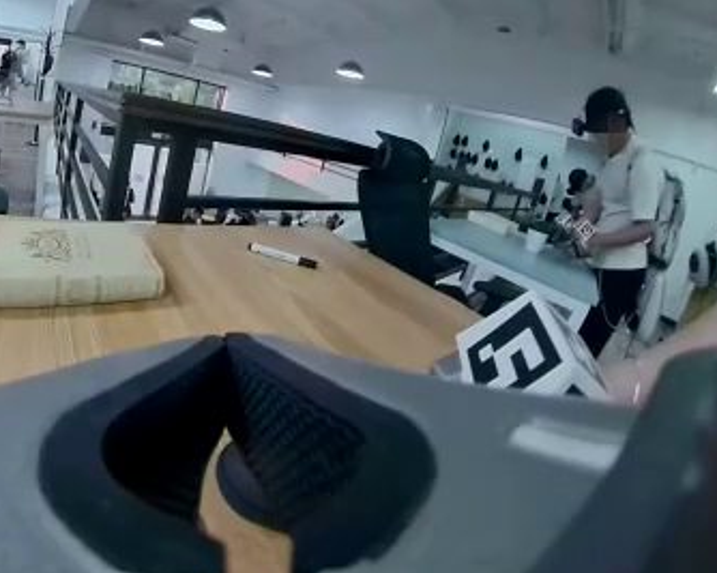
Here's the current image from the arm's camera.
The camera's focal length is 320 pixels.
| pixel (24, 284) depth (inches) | 9.0 |
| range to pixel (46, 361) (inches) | 8.7 |
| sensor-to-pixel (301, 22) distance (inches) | 191.9 |
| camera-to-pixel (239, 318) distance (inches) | 16.9 |
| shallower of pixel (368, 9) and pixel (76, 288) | pixel (76, 288) |
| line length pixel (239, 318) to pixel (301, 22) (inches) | 265.8 |
